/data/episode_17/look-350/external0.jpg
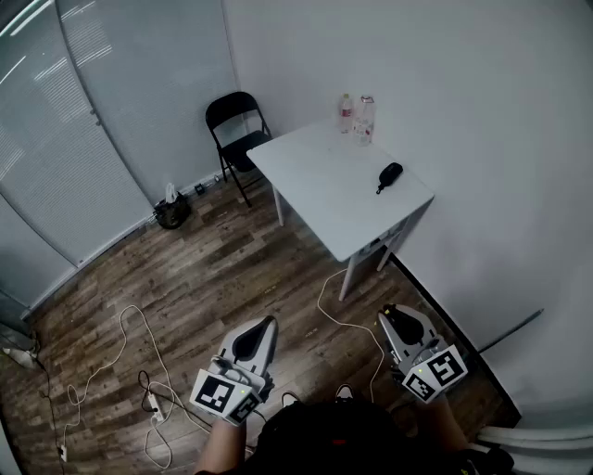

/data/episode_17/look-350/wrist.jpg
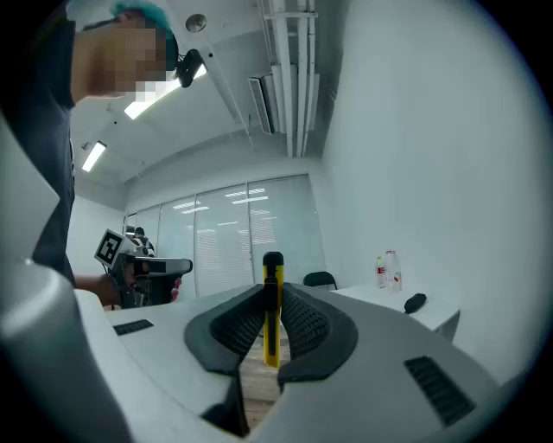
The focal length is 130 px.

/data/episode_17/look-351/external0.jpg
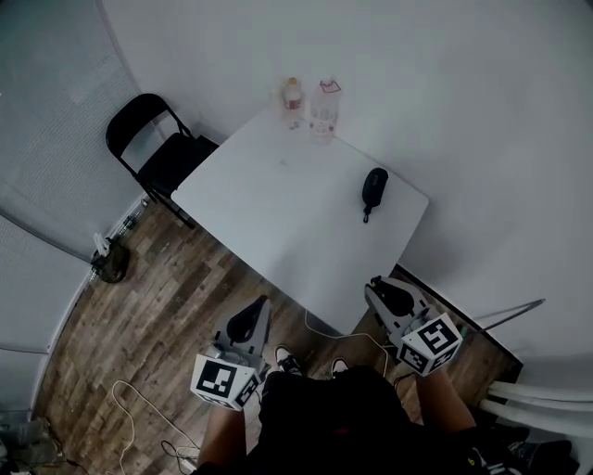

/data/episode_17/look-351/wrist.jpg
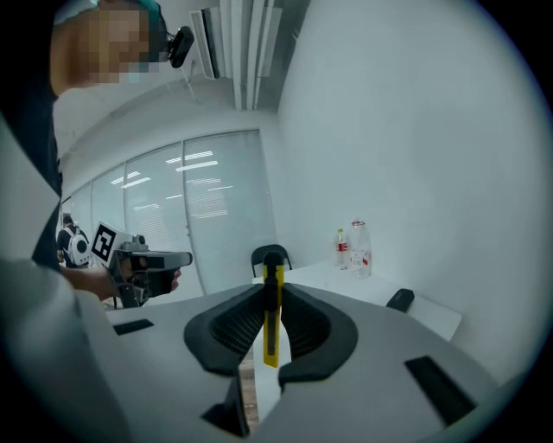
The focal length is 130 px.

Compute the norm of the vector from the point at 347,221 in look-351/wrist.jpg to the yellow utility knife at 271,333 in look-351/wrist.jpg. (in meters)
0.74 metres.
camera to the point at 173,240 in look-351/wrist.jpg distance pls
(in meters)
1.46 metres.
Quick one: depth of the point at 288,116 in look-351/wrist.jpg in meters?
1.30 metres.
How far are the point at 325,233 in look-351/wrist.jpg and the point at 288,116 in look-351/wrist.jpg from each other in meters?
1.37 metres.
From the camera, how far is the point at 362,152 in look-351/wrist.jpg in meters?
0.50 metres.
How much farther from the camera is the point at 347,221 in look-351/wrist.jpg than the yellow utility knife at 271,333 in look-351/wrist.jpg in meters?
0.61 metres.
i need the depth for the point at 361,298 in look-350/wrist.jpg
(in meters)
0.73 metres.
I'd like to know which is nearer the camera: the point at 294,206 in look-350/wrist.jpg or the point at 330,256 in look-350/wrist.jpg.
The point at 330,256 in look-350/wrist.jpg.
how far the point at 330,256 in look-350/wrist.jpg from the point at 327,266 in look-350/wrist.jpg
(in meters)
0.15 metres.
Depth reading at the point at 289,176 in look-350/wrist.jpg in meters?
2.27 metres.
